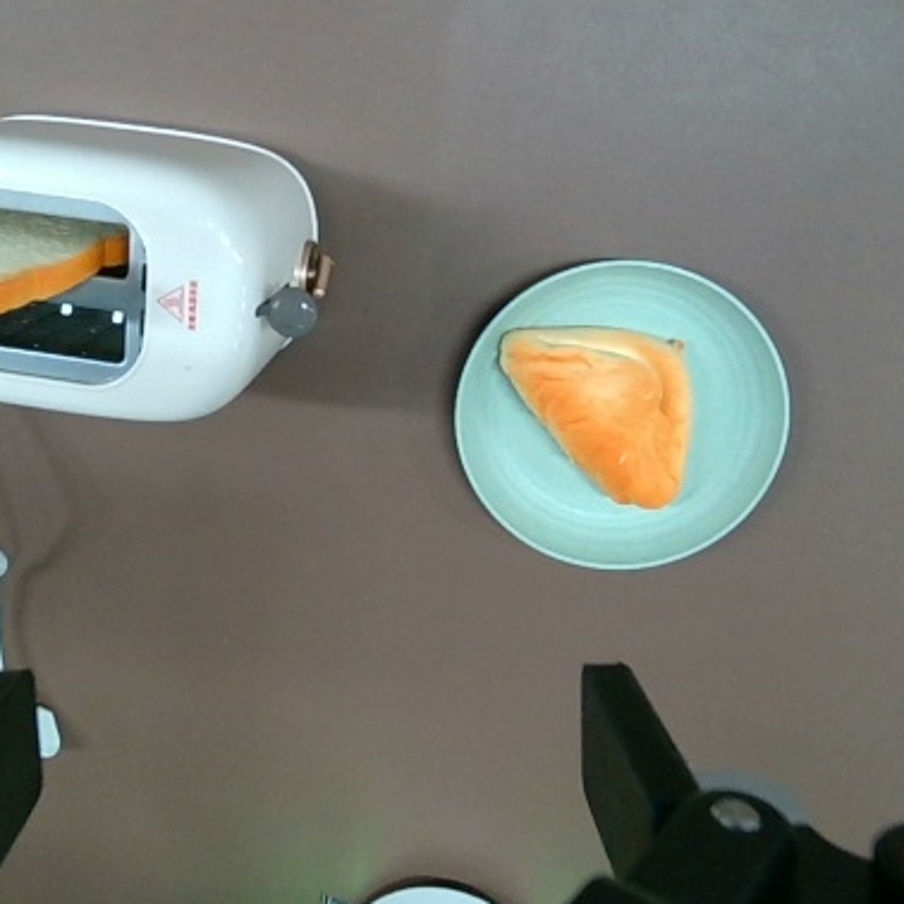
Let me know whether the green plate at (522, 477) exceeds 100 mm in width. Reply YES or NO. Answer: YES
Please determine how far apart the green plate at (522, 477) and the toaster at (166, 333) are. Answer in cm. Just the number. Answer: 26.6
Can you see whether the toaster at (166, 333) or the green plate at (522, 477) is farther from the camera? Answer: green plate
